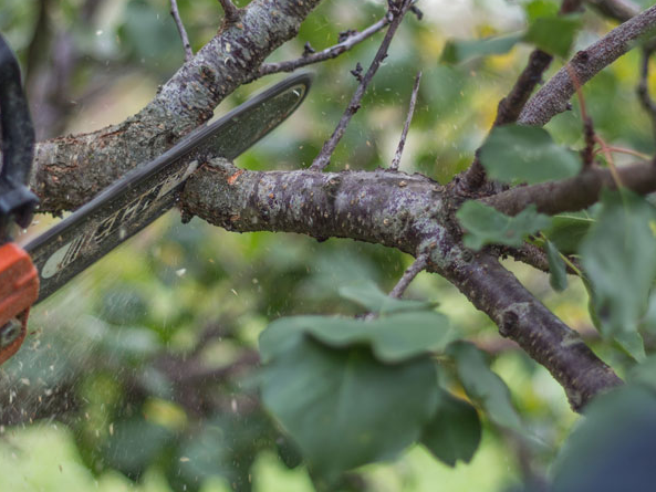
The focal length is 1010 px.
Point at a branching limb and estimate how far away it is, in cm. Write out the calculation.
Location: (404, 232)
Edges: (218, 159), (620, 381)
Size in the image = √((620 - 218)² + (381 - 159)²) = 459 px
Real size ≈ 26.4 cm
Depth = focal length × real size / size in the image = 1010 × 26.4 / 459 = 58.1 cm
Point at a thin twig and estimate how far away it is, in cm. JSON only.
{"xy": [385, 45], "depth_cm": 62.9}
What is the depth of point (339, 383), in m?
0.377
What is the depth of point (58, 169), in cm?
69.2
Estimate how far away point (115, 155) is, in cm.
67.4
